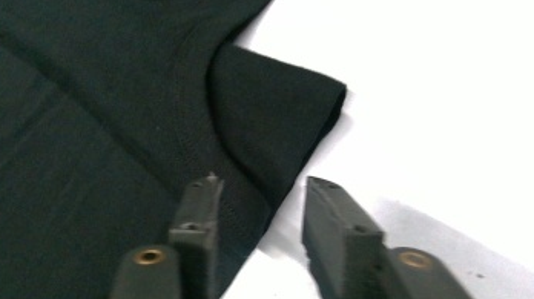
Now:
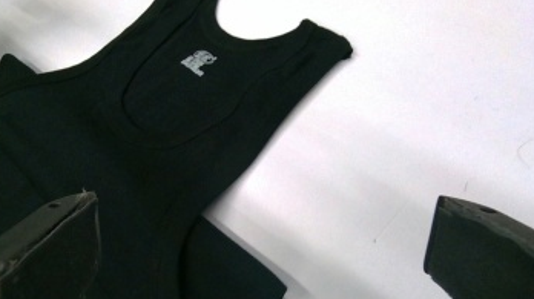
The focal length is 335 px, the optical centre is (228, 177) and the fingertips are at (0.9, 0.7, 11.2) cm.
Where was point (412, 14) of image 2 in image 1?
out of view
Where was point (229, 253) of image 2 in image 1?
[266, 66]
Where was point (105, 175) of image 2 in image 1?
[110, 21]
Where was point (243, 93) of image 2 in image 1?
out of view
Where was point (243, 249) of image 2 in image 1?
[282, 61]
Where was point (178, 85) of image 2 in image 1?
out of view
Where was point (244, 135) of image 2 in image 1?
out of view
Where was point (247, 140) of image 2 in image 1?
out of view
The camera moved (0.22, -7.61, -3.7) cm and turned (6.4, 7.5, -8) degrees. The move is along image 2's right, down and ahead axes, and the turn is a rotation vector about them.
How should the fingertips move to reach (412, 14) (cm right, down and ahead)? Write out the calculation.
Same point in image 1: out of view, so can't triangulate
Depth by eye ≈ 26.0 cm
Right of the camera ≈ 14.4 cm
Down from the camera ≈ -12.8 cm
From the fingertips = (right, down, depth) - fingertips = (14.4, -12.8, 26.0) - (0.9, 0.7, 11.2) = (13.5, -13.5, 14.8) cm
Between the fingers? no
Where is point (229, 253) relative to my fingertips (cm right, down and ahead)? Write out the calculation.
Same point in image 1: (266, 66)
Lens distortion: small
Without the rotation = (266, 66) rotated by (-6.4, -7.5, 8) degrees = (234, 110)
Parallax in y = 110 - 253 = -143 px
Pixels from centre = 110 - 177 = -67 px
Depth = (focal length · move down - pixels from centre · move ahead) / parallax = (335 · (-7.61) - (-67) · (-3.7)) / (-143) = (-2549.35 - 247.9) / (-143) = -2797.25 / (-143) = 19.6 cm
Right of the camera = (x - centre x) · depth / focal length = (229 - 228) · 19.6 / 335 = 0.1 cm
Down from the camera = (y - centre y) · depth / focal length = (253 - 177) · 19.6 / 335 = 4.4 cm
From the fingertips = (right, down, depth) - fingertips = (0.1, 4.4, 19.6) - (0.9, 0.7, 11.2) = (-0.8, 3.7, 8.4) cm
Between the fingers? no
